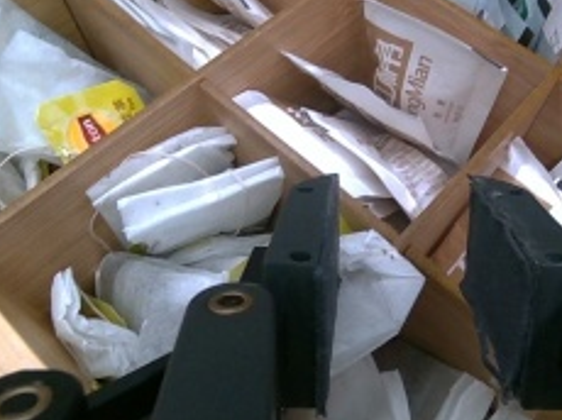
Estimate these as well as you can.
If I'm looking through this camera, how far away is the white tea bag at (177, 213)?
5.0 inches

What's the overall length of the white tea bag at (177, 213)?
1.5 inches

